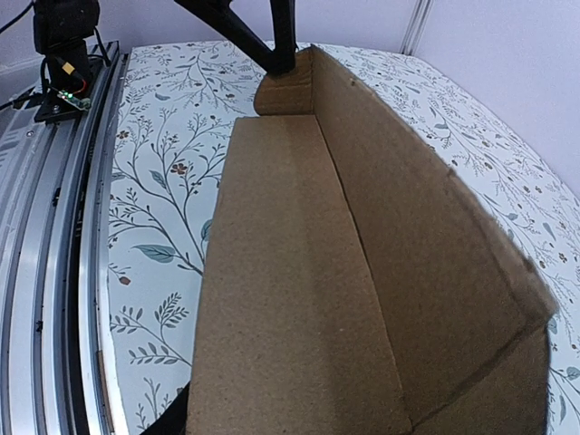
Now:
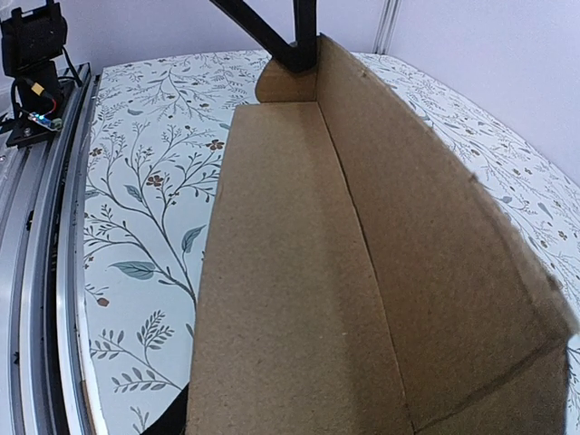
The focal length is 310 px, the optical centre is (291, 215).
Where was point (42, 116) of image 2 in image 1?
[71, 94]
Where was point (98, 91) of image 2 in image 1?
[126, 72]
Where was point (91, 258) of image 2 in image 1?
[115, 239]
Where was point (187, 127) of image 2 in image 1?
[212, 117]
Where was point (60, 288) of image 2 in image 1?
[83, 263]
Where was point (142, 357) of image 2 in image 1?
[158, 334]
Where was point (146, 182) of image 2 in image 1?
[170, 169]
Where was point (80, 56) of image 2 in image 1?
[109, 33]
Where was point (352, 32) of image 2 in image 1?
[381, 30]
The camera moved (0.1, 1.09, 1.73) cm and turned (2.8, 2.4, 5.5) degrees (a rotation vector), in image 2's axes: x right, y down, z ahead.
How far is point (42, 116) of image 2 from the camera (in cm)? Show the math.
In image 1: (71, 94)
Lens distortion: too large to triangulate
Depth ≈ 28.0 cm
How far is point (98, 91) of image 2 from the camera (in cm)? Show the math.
In image 1: (126, 72)
Lens distortion: too large to triangulate
Depth ≈ 38.1 cm
